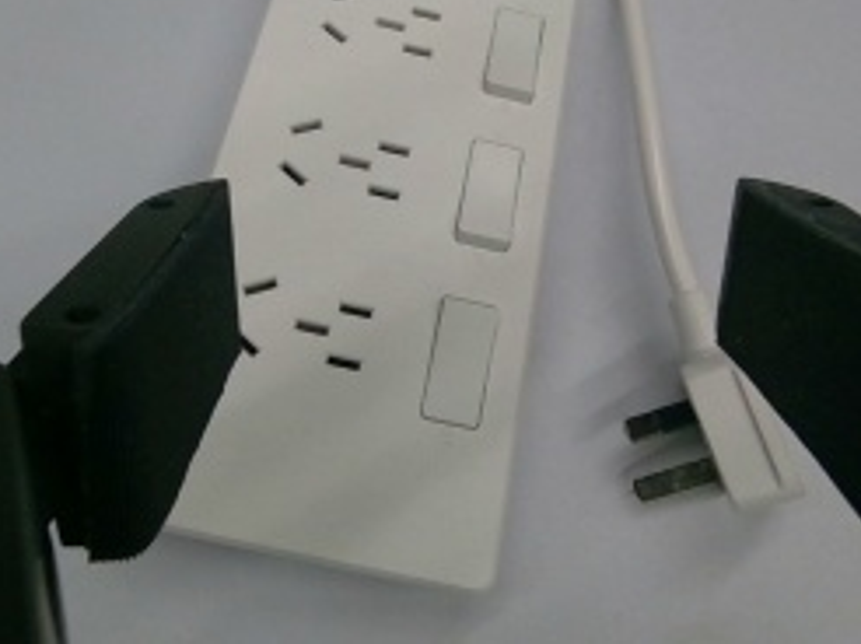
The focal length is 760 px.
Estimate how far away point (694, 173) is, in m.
0.23
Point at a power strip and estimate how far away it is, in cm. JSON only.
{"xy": [386, 159], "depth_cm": 19.5}
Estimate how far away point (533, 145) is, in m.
0.20
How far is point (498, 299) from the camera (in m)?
0.18
